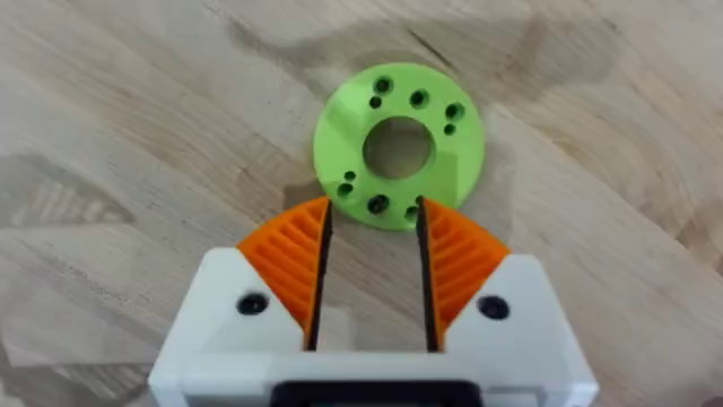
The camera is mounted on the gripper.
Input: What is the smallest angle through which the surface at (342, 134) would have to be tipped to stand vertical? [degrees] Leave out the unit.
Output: 84
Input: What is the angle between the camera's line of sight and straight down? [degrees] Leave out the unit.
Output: 17
